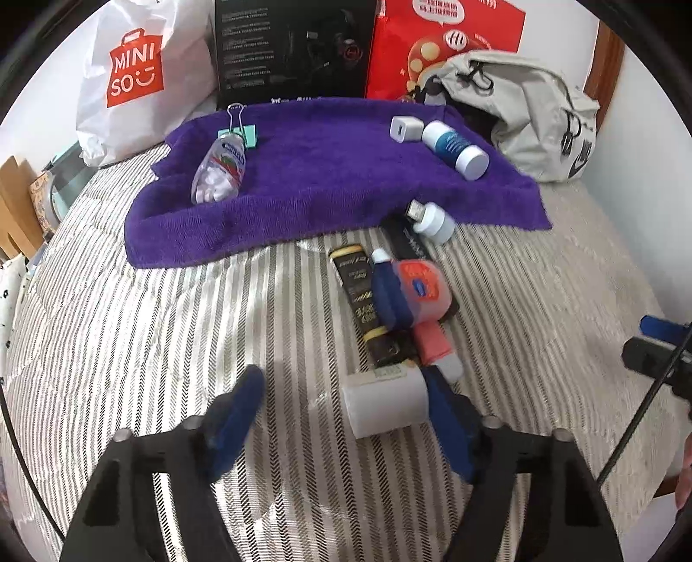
Input: Depth of the teal binder clip seen at x=247, y=130 from the viewer in cm? Round it.
Output: 22 centimeters
Input: From the camera, how far is the white USB plug seen at x=435, y=221 in cm? Round it.
Output: 16 centimeters
Input: What's farther from the viewpoint: the black-and-gold tube seen at x=363, y=298 or the black bar seen at x=409, y=247?
Output: the black bar
Input: Give me the range from the camera to the blue-and-white bottle seen at x=454, y=149. Measure in cm. Round it.
Output: 22 centimeters
Input: Any idea how far the white USB plug seen at x=435, y=221 is from the black bar seen at x=409, y=247 in cm? Round it.
Output: 3 centimeters
Input: What distance separates the spot at x=237, y=176 from the camera in cm? Round it.
Output: 18 centimeters
Input: Give me the depth of the white roll seen at x=385, y=404. Measure in cm. Round it.
Output: 10 centimeters
